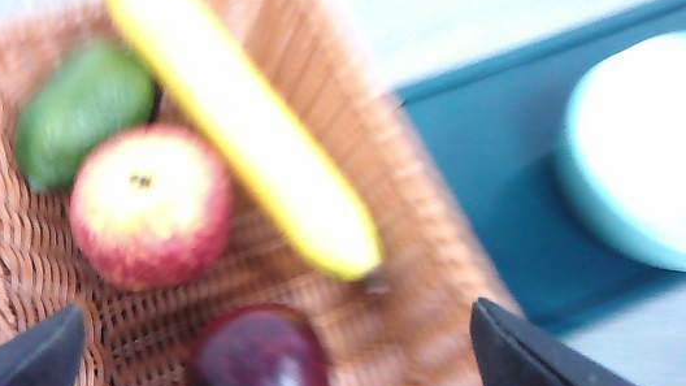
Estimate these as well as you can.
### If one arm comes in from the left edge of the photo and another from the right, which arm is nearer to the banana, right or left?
left

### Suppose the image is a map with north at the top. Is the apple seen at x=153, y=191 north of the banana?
no

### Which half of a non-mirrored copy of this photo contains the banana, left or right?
left

